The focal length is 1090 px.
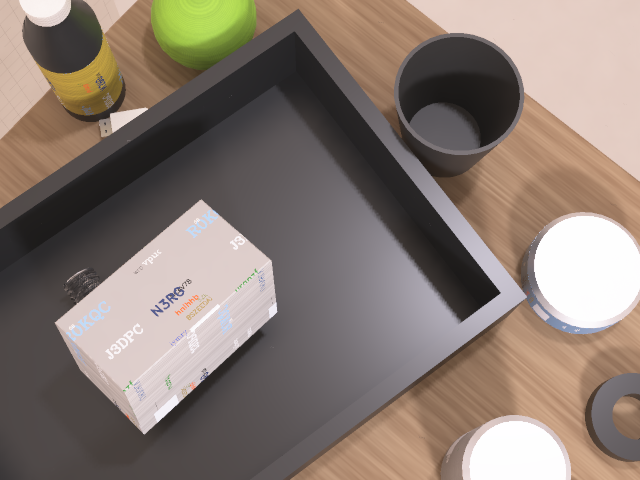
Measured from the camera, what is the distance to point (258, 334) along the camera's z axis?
2.596ft

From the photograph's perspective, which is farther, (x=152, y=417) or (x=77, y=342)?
(x=152, y=417)

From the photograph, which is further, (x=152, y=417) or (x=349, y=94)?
(x=349, y=94)

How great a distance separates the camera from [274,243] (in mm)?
808

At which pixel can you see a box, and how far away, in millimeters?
(171, 315), 668 millimeters

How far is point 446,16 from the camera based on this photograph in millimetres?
1875

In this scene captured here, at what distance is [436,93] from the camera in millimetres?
821

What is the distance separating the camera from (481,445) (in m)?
0.656

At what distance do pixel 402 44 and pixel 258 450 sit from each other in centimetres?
33.1

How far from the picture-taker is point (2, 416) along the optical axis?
0.776 meters

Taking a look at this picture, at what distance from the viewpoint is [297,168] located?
822mm

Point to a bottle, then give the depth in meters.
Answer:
[74, 57], 0.724 meters

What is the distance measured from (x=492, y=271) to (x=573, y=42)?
48.53 inches

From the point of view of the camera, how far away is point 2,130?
1.566 metres

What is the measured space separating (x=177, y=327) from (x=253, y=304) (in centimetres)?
6.5

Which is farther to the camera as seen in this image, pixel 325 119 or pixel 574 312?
pixel 325 119

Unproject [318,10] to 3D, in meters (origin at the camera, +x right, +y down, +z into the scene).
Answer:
(-0.001, -0.181, 0.857)

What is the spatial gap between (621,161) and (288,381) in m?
1.180

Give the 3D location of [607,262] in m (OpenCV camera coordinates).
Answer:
(0.205, 0.016, 0.773)
